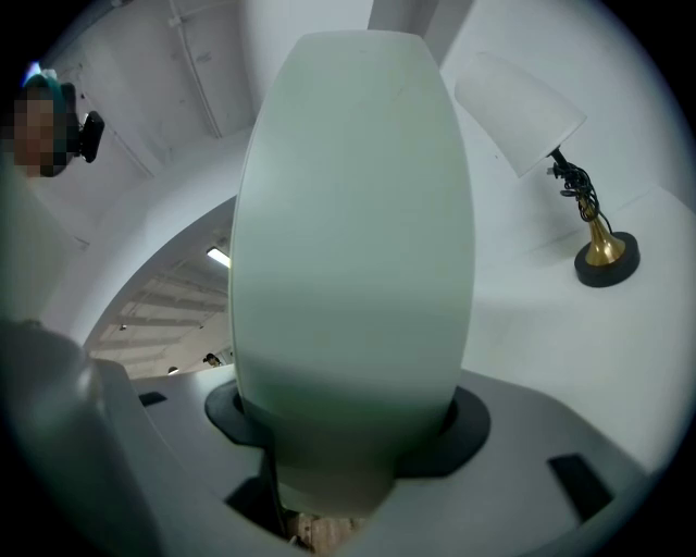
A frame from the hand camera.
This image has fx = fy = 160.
camera to the spot at [231, 139] longer than camera to the spot at [201, 288]?
No
Depth-wise, the spot at [479, 219] or the spot at [234, 139]: which comes first?
The spot at [479, 219]
What's the range from the camera to the spot at [197, 233]?
1108 millimeters
I want to know how far the spot at [493, 271] is from the camera.
492 millimeters
Need depth of the spot at [228, 170] from the camera.
1126 millimeters
Let me check the distance from the spot at [228, 170] to the spot at [201, 288].
3995 millimeters
